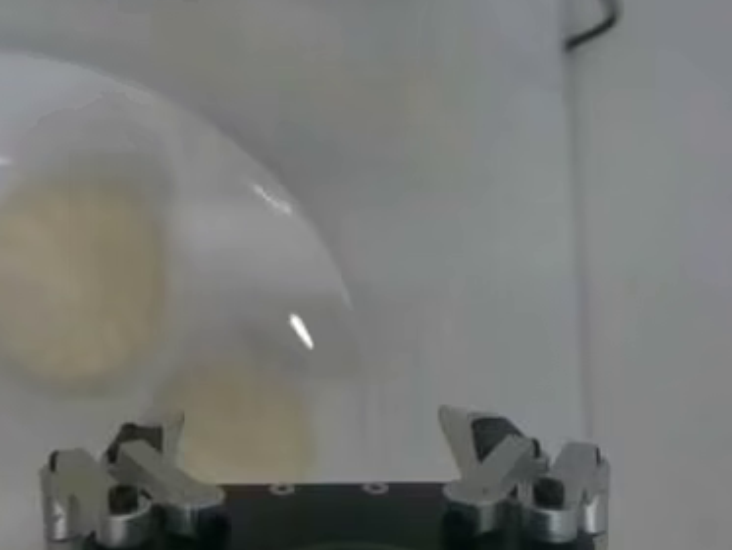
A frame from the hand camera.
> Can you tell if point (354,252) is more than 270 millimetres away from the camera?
yes
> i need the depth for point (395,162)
387 millimetres
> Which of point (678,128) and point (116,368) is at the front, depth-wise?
point (116,368)
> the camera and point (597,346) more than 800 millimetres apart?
no
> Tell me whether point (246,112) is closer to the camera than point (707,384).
yes
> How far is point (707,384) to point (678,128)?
162 millimetres
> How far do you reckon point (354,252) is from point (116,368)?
146 millimetres
